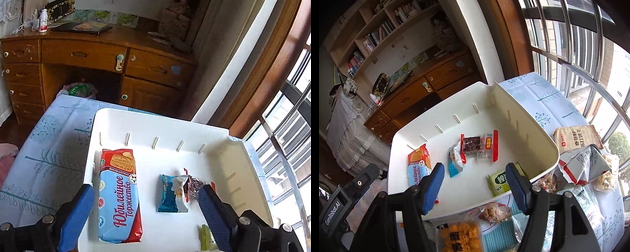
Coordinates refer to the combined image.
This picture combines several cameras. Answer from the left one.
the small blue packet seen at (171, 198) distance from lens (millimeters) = 267
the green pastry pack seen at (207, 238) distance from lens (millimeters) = 233
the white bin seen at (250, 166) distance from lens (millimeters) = 302
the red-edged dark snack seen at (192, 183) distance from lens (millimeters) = 301
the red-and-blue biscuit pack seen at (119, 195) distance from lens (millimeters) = 221
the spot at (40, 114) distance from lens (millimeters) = 970
